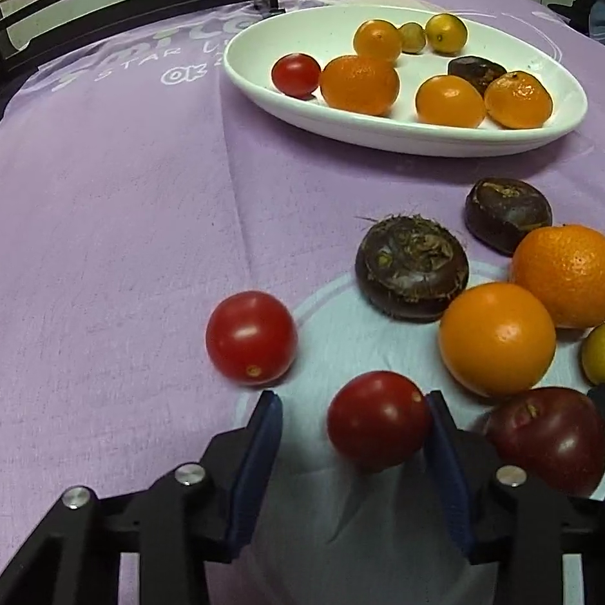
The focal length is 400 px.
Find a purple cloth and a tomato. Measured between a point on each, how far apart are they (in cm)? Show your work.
Purple cloth: at (20, 336), depth ≈ 12.9 cm
Tomato: at (377, 418), depth ≈ 10.0 cm
Offset in the image plane ≈ 15.3 cm
Depth offset = 12.9 - 10.0 = 2.9 cm
Distance = √(offset in the image plane² + depth offset²) = √(15.3² + 2.9²) = 15.6 cm
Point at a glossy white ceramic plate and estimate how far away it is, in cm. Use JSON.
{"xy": [320, 31], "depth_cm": 28.4}
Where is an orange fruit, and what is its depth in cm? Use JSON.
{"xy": [496, 336], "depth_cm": 11.0}
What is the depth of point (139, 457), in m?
0.11
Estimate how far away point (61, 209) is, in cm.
17.2
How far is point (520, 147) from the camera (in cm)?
17.6
